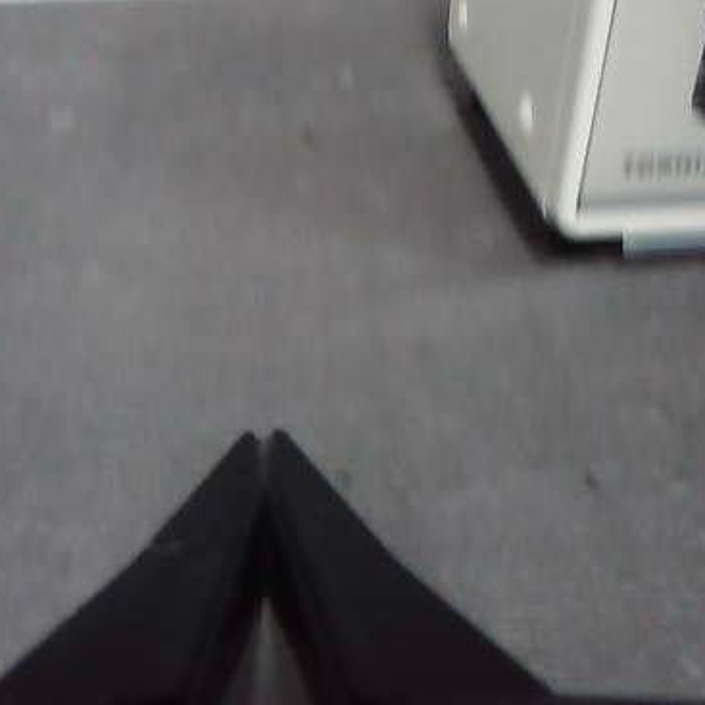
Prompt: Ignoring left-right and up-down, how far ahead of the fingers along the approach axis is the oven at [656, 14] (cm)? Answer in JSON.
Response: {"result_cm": 19.0}

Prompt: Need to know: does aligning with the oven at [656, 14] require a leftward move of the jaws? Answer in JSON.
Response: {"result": false}

